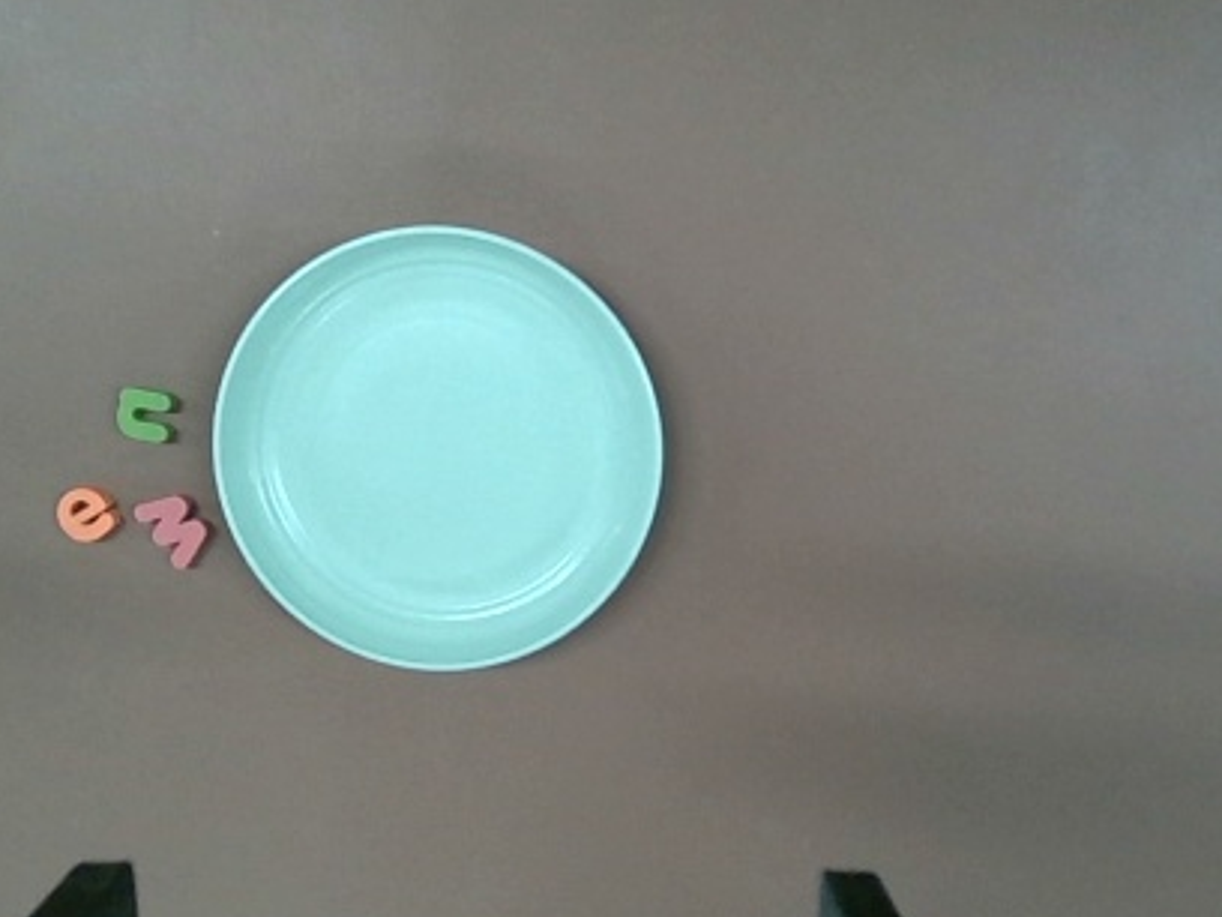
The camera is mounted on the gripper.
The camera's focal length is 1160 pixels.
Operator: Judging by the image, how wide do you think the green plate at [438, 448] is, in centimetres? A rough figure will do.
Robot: 20 cm
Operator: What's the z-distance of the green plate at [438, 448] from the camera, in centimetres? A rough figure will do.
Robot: 53 cm
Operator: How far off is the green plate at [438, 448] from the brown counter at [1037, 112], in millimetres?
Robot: 300 mm
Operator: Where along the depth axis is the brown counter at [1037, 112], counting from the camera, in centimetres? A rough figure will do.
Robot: 50 cm
